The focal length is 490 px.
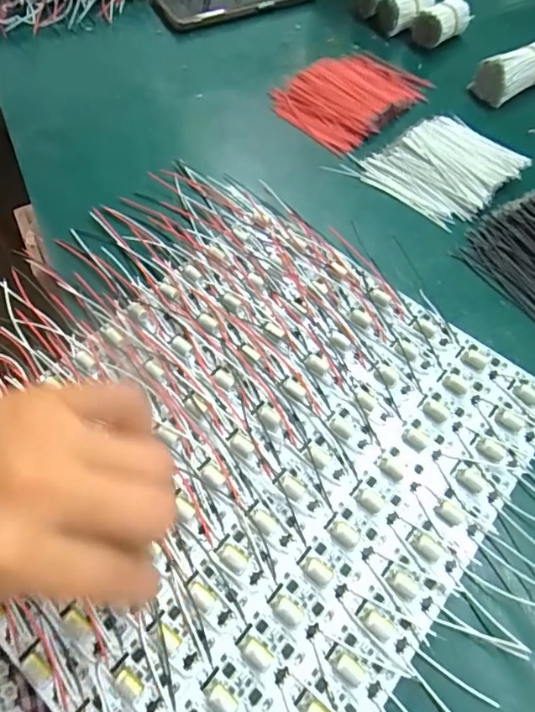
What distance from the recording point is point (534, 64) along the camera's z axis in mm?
412

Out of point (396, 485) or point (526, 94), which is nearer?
point (396, 485)

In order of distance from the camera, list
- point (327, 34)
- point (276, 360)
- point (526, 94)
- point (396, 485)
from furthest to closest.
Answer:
point (327, 34), point (526, 94), point (276, 360), point (396, 485)

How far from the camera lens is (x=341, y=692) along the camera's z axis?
0.712ft

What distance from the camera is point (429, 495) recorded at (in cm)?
26.1

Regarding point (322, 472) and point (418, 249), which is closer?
point (322, 472)

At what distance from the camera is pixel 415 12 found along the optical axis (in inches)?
18.18

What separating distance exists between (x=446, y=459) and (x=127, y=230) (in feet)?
0.846

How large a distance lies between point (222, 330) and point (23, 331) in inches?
4.87

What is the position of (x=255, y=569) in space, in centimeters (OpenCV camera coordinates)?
(-0.6, 10.5, 24.1)

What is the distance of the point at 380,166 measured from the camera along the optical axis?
0.385 metres

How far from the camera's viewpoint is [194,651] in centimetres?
22.4

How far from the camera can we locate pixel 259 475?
10.35 inches

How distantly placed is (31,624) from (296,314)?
0.710ft

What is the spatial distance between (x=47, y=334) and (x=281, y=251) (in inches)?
6.37

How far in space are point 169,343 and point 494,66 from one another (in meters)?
0.364

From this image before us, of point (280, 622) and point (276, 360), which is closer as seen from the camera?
point (280, 622)

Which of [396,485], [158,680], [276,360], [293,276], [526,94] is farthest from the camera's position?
[526,94]

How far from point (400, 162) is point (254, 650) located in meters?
0.344

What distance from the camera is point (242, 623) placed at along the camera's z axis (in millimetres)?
230

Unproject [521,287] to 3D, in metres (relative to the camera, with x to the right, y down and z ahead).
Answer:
(0.174, -0.047, 0.333)

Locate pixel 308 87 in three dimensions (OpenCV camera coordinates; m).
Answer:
(0.036, -0.233, 0.422)

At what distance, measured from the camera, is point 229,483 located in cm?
25.9
